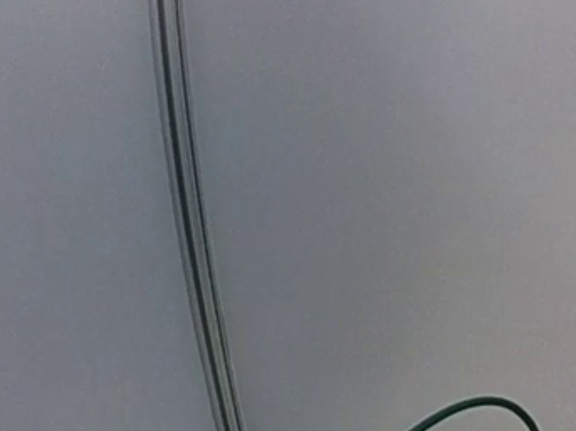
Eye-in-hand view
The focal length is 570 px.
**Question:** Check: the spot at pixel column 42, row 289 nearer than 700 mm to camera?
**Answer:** yep

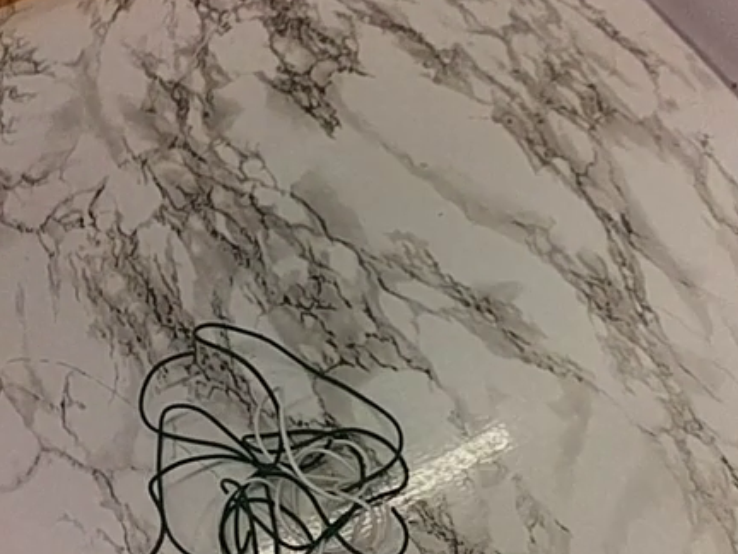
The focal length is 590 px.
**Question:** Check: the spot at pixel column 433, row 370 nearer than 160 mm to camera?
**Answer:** nope

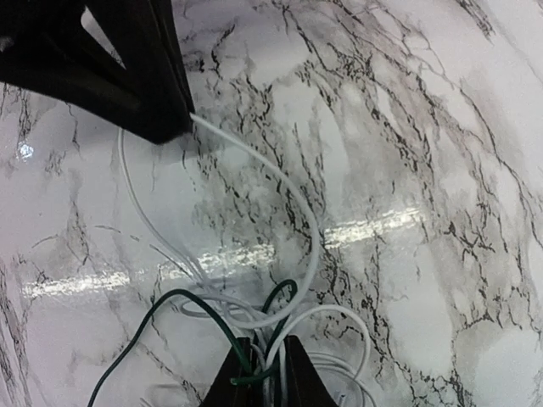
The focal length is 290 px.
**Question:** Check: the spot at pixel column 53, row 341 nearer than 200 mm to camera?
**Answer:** yep

